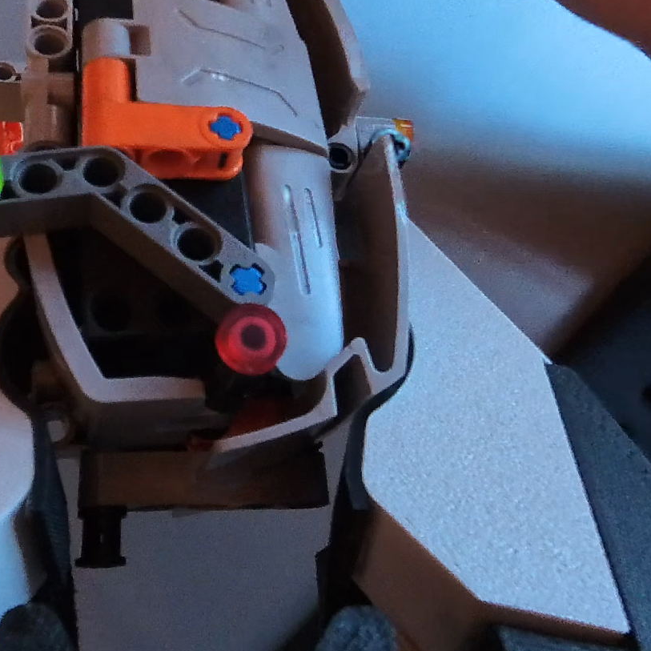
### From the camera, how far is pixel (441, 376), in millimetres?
About 93 millimetres.

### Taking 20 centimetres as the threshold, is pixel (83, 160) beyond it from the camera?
Nope.

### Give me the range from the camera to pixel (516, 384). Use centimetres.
About 9.4 centimetres.

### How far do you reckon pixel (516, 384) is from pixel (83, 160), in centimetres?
About 6.5 centimetres.

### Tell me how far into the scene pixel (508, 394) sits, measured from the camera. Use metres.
About 0.092 metres.

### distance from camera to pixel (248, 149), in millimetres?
About 98 millimetres.

